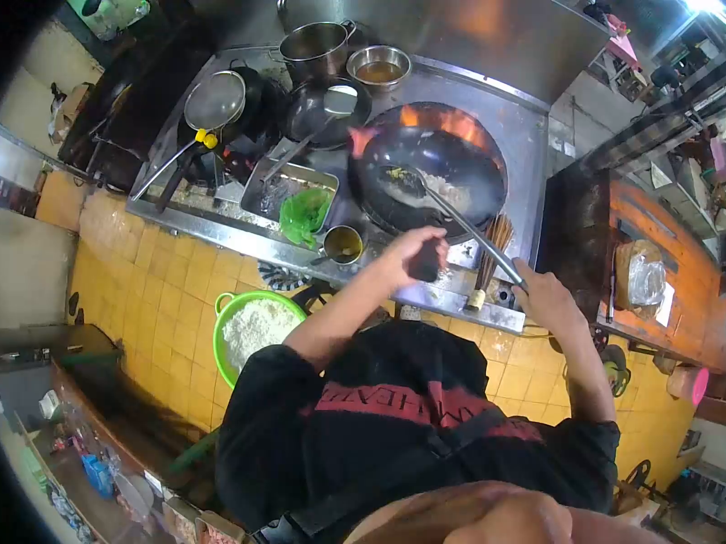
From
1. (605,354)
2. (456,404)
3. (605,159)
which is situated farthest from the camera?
(605,354)

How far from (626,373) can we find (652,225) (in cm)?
108.3

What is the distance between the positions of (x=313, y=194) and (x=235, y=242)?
262mm

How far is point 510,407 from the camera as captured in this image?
128.7 cm

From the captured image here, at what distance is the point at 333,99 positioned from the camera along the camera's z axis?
0.760m

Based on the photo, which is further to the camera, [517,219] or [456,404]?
[517,219]

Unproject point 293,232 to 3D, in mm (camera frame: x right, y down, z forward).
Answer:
(-172, -96, 668)

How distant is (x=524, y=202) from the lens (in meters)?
0.757

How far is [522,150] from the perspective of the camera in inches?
29.94

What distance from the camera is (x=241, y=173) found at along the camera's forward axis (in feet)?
2.404

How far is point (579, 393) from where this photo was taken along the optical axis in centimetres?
29.9

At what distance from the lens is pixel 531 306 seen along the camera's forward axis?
0.364 meters

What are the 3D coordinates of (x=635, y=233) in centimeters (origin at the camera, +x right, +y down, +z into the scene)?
(88.2, -13.2, 58.2)

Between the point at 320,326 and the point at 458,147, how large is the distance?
62.2cm

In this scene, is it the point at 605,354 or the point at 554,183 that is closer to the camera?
the point at 554,183

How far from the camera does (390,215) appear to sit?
2.322 ft

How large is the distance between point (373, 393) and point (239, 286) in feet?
4.483

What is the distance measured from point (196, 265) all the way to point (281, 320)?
3.179 feet

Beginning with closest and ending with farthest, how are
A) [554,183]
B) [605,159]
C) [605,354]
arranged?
[605,159], [554,183], [605,354]

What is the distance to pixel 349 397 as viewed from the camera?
0.281 metres

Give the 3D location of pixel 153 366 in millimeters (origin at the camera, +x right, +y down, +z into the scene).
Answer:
(-1439, 617, 1413)

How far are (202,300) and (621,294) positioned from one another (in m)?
1.882

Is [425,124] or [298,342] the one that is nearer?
[298,342]
